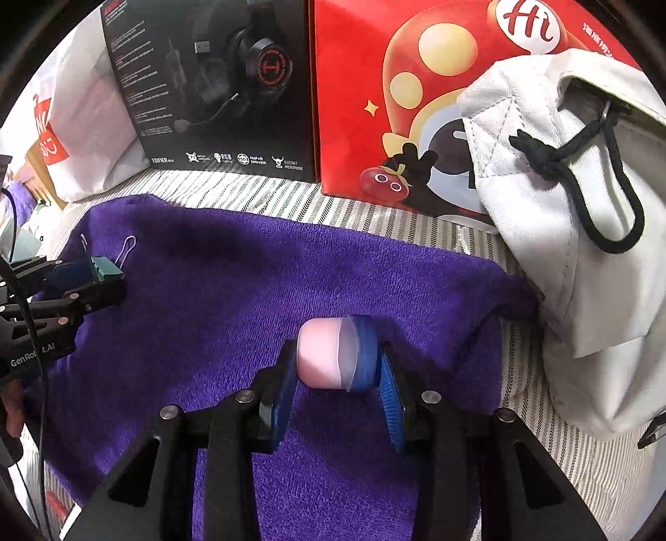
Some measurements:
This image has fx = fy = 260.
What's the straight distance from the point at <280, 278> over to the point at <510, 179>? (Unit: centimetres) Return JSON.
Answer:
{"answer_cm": 12}
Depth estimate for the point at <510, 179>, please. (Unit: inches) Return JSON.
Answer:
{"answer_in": 3}
